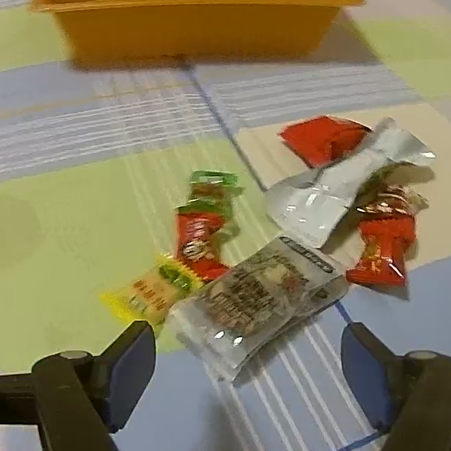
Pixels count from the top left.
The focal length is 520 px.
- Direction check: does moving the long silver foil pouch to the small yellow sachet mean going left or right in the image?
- Left
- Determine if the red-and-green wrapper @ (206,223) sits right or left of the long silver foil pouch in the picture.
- Left
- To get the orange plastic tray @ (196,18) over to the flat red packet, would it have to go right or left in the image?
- Right
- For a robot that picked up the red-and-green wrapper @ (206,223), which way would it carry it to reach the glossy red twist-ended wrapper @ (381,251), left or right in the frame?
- Right
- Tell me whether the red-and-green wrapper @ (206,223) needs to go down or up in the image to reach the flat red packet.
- Up
